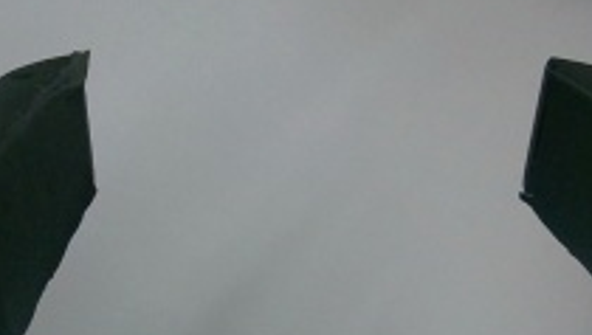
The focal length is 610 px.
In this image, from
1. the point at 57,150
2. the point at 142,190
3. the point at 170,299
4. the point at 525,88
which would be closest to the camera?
the point at 57,150

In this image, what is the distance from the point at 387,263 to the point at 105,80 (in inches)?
5.50

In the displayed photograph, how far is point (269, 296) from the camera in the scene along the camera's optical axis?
221mm

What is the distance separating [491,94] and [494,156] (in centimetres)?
4.0

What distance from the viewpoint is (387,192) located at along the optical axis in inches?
10.16

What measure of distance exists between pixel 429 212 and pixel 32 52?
183mm

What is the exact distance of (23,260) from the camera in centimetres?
7.9

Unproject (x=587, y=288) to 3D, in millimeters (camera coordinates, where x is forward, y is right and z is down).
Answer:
(254, 117, 48)

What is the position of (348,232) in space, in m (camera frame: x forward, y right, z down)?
(0.243, 0.020, 0.025)

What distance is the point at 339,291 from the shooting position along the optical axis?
0.748 ft

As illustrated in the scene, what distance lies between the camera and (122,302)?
0.678 ft

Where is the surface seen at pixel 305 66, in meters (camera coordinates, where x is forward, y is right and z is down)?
(0.289, 0.004, -0.049)

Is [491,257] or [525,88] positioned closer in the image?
[491,257]

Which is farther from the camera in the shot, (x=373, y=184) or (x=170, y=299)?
(x=373, y=184)

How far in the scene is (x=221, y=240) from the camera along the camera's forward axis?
22.8 centimetres

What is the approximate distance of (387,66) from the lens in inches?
11.87

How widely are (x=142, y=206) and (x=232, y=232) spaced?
3.5cm

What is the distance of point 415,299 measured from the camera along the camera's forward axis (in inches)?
9.18

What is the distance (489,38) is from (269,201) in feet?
0.549

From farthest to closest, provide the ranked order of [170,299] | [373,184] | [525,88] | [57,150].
[525,88]
[373,184]
[170,299]
[57,150]

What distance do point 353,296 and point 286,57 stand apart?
0.120 metres

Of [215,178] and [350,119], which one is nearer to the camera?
[215,178]

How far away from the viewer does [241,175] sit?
24.6 cm
